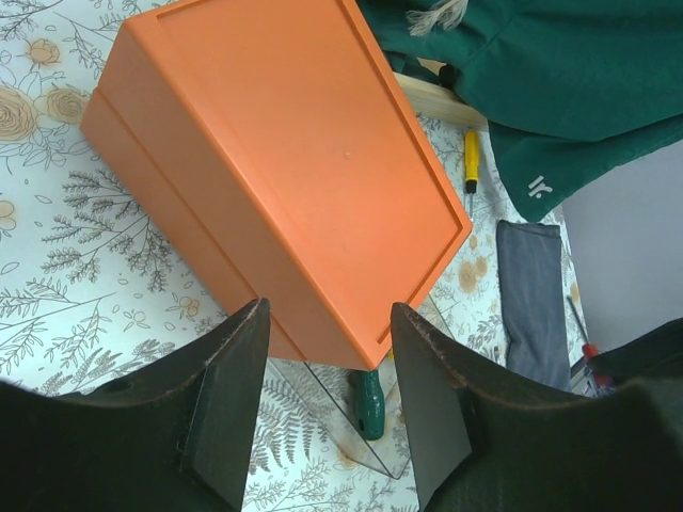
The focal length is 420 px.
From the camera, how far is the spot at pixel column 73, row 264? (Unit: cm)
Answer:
Roughly 29.4 centimeters.
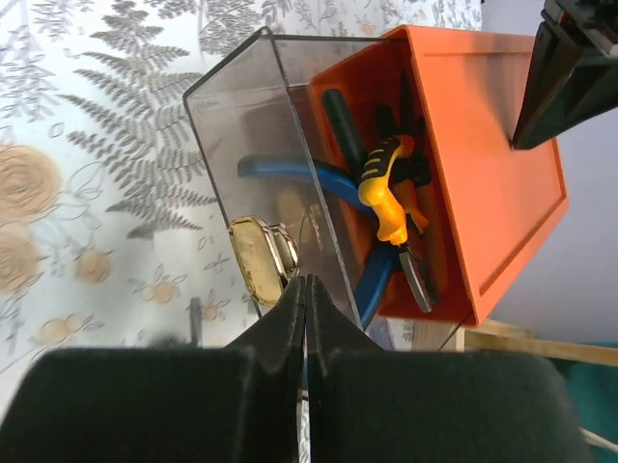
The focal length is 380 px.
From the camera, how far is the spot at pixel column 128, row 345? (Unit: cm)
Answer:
Roughly 22.3 centimeters.
